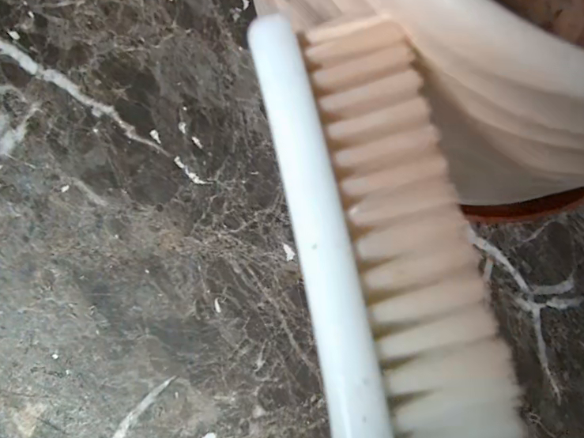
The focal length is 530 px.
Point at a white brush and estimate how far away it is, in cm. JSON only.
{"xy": [417, 373], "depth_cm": 8.5}
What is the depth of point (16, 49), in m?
0.245
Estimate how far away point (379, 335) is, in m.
0.087
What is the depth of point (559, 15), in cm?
15.6
